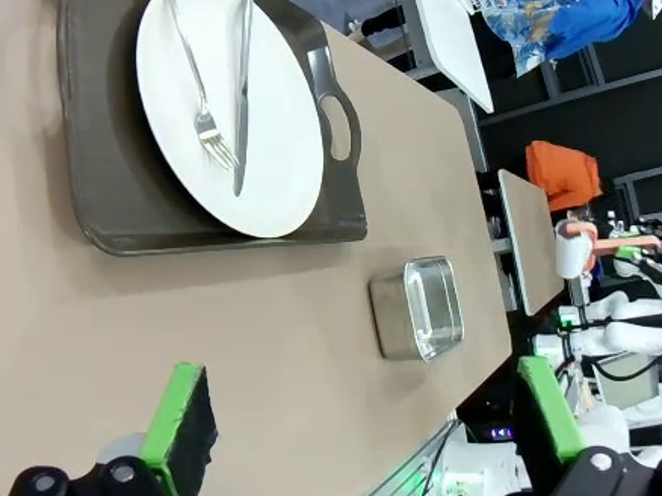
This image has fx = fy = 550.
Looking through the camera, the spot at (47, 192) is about 32.1 centimeters away.
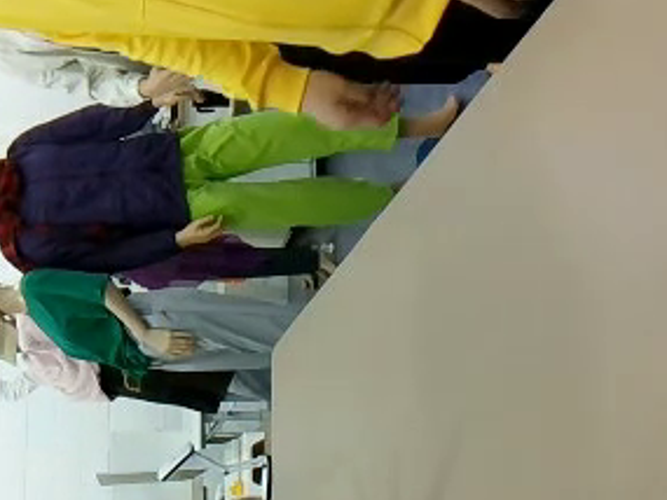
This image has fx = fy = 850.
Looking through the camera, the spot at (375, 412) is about 84.5 centimeters away.
